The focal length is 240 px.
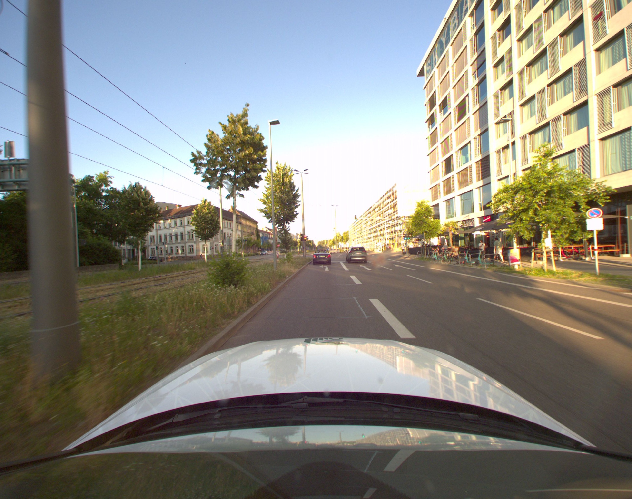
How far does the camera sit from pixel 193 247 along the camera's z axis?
63.4 meters

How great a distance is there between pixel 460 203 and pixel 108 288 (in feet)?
128

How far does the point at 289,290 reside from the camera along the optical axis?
28.5 feet

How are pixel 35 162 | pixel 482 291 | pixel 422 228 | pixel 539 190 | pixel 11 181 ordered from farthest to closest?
pixel 422 228 → pixel 11 181 → pixel 539 190 → pixel 482 291 → pixel 35 162

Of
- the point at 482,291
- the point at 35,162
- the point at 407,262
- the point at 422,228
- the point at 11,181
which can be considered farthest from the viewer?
the point at 422,228

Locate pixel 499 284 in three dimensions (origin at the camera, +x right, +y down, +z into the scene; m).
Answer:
(6.96, 1.41, 9.19)

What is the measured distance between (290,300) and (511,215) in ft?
43.7

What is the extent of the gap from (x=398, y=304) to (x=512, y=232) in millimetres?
11184

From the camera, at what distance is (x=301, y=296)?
24.7ft

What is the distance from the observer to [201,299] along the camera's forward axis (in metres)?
6.13

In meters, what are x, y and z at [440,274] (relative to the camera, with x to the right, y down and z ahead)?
(6.41, 1.42, 12.66)

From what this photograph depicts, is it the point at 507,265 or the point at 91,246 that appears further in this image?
the point at 91,246

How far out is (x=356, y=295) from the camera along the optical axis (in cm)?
748

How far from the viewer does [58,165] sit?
8.57ft

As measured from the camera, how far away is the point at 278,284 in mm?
9578

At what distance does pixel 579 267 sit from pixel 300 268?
1552 cm

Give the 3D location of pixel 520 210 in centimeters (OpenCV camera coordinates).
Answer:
(1017, -189, 1200)

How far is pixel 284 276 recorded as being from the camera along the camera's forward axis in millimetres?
10860

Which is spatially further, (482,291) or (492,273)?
(492,273)

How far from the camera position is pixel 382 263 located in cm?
2272

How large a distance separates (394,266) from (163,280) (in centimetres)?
1571

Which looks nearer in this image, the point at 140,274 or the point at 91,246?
the point at 140,274

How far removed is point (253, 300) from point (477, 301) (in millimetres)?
6049
